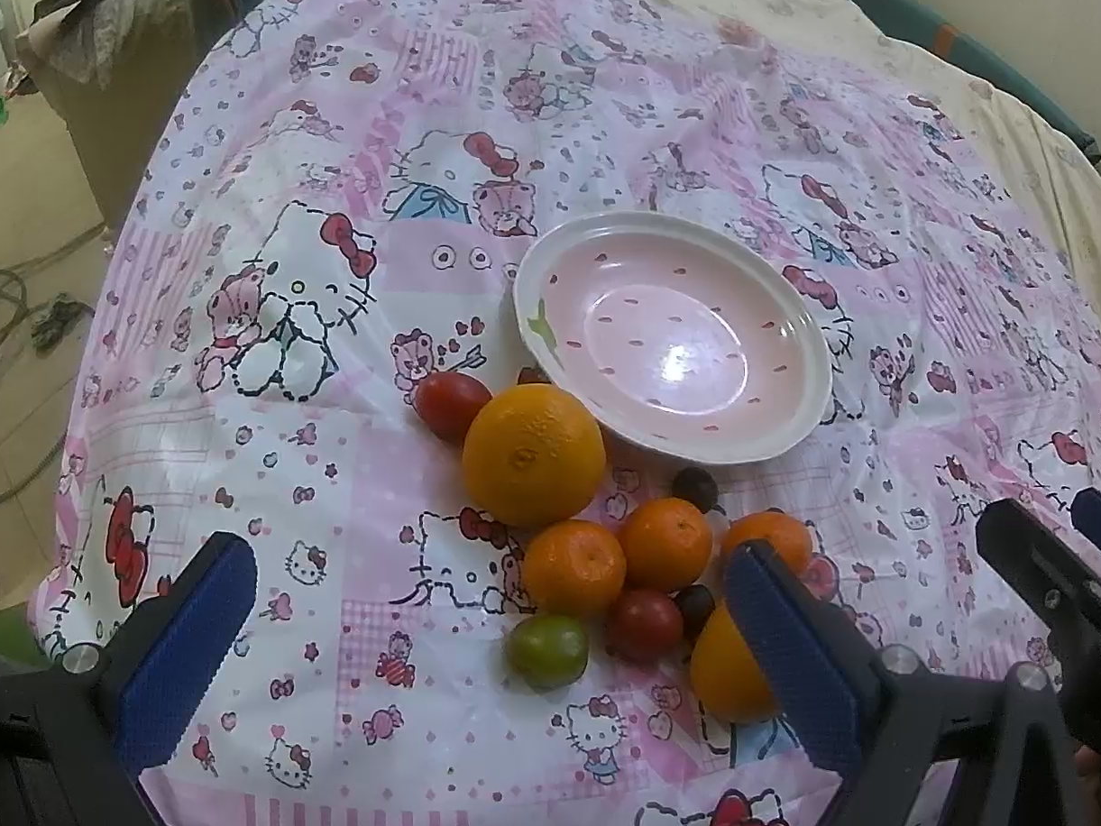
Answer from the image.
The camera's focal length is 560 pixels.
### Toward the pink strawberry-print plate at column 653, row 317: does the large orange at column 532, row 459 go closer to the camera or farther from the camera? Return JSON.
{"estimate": "farther"}

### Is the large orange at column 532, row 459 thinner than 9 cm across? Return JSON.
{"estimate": true}

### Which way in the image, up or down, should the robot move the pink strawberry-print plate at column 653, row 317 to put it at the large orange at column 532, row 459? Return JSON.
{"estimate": "down"}

